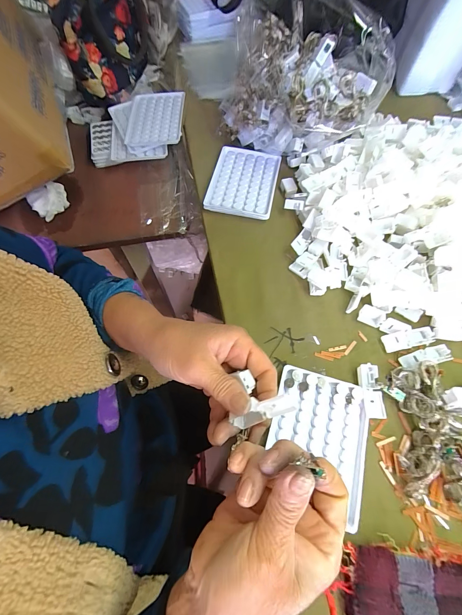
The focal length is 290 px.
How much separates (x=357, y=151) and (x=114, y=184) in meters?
0.390

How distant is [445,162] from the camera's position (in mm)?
370

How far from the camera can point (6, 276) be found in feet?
0.699

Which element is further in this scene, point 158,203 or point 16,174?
point 158,203

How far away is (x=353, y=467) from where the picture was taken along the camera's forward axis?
0.277m

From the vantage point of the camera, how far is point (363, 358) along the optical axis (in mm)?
324

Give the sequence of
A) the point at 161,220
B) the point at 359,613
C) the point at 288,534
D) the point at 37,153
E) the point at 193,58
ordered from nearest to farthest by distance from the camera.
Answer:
the point at 288,534
the point at 359,613
the point at 37,153
the point at 161,220
the point at 193,58

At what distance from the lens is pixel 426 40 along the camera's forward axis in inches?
17.90

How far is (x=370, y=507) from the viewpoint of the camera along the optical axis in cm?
26.4

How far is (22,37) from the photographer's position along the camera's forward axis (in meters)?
0.436

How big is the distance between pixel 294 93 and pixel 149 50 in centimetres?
42.4

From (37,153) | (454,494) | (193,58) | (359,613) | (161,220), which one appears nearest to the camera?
(359,613)

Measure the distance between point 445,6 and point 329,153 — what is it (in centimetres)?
28.5

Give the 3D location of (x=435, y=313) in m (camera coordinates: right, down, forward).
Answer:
(0.239, 0.007, 0.332)

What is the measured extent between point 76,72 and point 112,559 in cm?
65.9

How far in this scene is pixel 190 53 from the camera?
0.560m

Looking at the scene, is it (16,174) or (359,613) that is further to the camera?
(16,174)

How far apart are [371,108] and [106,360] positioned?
1.427 feet

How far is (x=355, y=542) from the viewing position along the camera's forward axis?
250 mm

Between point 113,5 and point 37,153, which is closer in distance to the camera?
point 37,153

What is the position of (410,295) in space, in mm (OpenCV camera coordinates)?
(211, -14, 335)

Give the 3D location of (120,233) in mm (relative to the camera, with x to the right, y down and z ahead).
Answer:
(-174, -117, 447)

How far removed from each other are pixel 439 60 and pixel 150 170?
1.707 ft
